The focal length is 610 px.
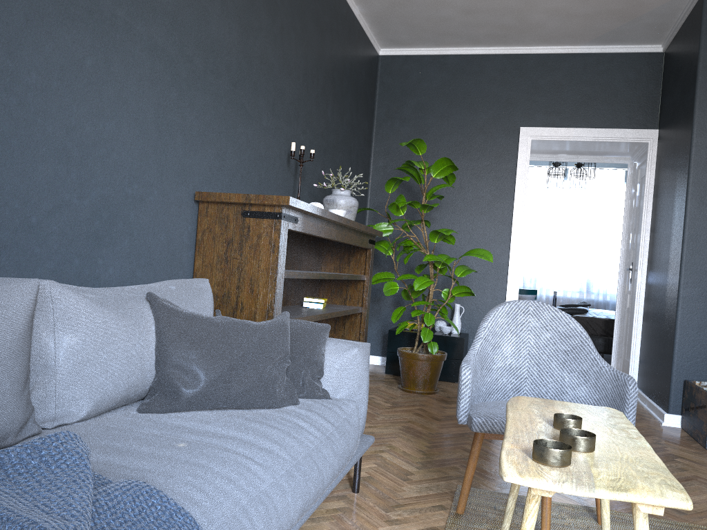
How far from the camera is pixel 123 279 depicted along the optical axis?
232cm

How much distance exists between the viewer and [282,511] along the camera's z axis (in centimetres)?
139

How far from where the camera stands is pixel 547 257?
9814 mm

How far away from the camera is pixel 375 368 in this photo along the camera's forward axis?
559 cm

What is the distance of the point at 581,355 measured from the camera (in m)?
2.41

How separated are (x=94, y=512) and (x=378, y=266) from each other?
4.88 meters

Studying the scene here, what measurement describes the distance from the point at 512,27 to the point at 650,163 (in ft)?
5.39

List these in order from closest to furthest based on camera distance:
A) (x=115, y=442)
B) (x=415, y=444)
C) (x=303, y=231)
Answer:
(x=115, y=442)
(x=303, y=231)
(x=415, y=444)

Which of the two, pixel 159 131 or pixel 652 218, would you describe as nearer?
pixel 159 131

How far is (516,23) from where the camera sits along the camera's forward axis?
501 centimetres

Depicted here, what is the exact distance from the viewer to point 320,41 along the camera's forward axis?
166 inches

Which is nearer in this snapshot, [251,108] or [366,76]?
[251,108]

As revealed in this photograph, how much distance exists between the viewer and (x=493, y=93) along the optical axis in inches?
220

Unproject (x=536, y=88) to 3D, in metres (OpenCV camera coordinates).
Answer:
(1.64, -1.67, 5.49)

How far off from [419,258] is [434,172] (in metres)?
1.32

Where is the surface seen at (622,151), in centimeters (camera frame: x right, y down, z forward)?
(260, -119, 591)

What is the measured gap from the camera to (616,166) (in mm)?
9758

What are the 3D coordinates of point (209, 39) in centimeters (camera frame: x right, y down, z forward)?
(-65, -107, 278)

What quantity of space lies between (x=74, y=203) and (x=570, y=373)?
1934 mm

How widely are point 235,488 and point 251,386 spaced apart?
537mm

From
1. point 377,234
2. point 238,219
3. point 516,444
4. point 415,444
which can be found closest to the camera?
point 516,444

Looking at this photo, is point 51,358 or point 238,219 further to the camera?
point 238,219

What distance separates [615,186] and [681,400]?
6.16 metres
